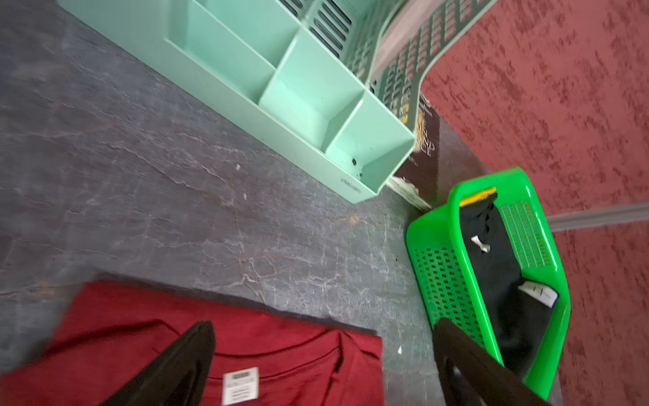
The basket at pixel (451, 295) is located 26 cm from the end effector's fingertips.
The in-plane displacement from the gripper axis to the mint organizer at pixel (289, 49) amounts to 3 cm left and 11 cm up.
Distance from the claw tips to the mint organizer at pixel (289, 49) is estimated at 21 cm.
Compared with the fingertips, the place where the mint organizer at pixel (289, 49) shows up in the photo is higher.
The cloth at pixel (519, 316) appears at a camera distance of 37 cm.
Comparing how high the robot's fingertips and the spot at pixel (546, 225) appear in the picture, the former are lower.
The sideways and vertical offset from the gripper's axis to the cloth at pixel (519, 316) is 32 cm right and 24 cm down.
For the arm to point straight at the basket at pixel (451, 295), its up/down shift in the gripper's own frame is 14 cm down.
